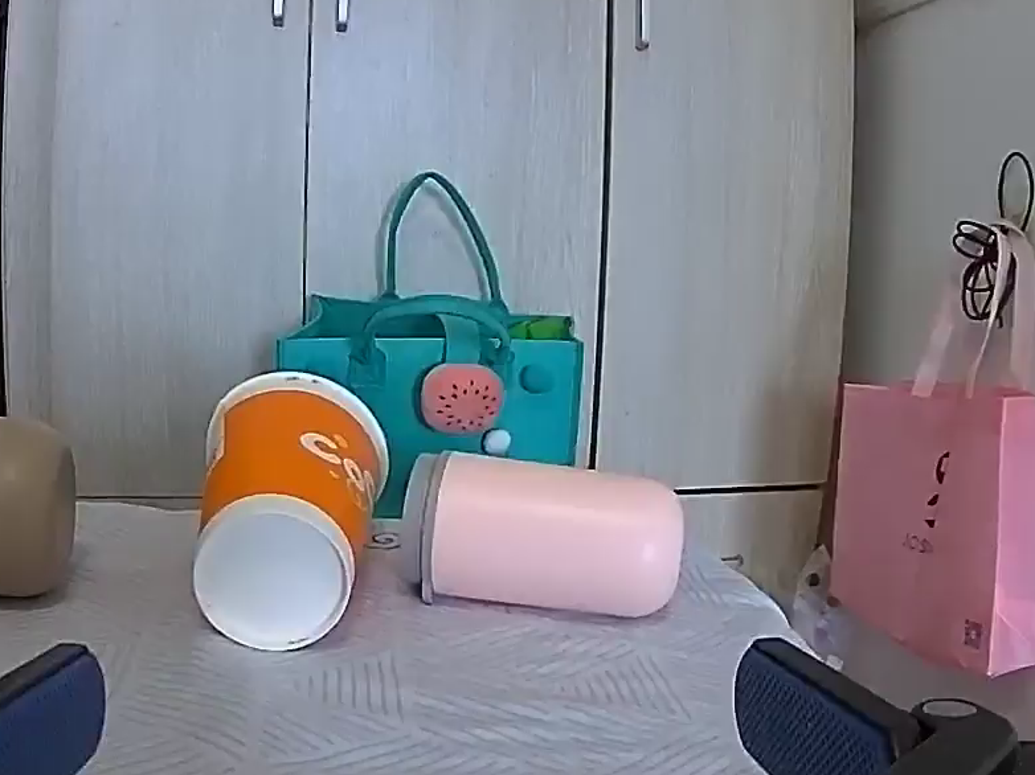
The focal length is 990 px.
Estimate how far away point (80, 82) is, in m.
1.019
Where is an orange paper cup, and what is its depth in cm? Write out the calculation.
Location: (297, 458)
Opposite edges: (201, 502), (371, 521)
Size in the image = √((371 − 201)² + (521 − 502)²) = 171 px
Real size ≈ 6.7 cm
Distance from the camera = focal length × real size ÷ size in the image = 990 × 6.7 ÷ 171 = 38.8 cm
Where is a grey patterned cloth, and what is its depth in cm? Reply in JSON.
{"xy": [444, 763], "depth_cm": 29.2}
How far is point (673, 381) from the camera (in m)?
1.196
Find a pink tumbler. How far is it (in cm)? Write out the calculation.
Location: (495, 530)
Opposite edges: (403, 524), (682, 544)
Size in the image = √((682 − 403)² + (544 − 524)²) = 280 px
Real size ≈ 11.5 cm
Distance from the camera = focal length × real size ÷ size in the image = 990 × 11.5 ÷ 280 = 40.7 cm
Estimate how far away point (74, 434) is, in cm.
110.3
